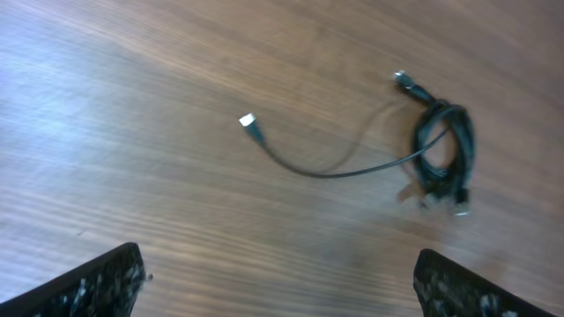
1. Give the 3D distance separating the spot at pixel (132,18) and the spot at pixel (248,42).
Options: 4 inches | 2 inches
4 inches
2. From where the camera stands, is the spot at pixel (202,76) or the spot at pixel (524,84) closer?
Options: the spot at pixel (202,76) | the spot at pixel (524,84)
the spot at pixel (202,76)
3. please estimate depth for the spot at pixel (132,18)
Options: 9 inches | 5 inches | 2 inches | 3 inches
9 inches
4. Determine the distance from the spot at pixel (524,84) to the spot at pixel (78,123).
Options: 29 inches | 43 inches | 20 inches
20 inches
5. Say which is more distant from the camera: the spot at pixel (78,123) or the spot at pixel (384,237).
Options: the spot at pixel (384,237) | the spot at pixel (78,123)
the spot at pixel (384,237)
6. Next, the distance between the spot at pixel (213,57) and the spot at pixel (384,237).
Options: 10 inches | 18 inches | 5 inches
10 inches
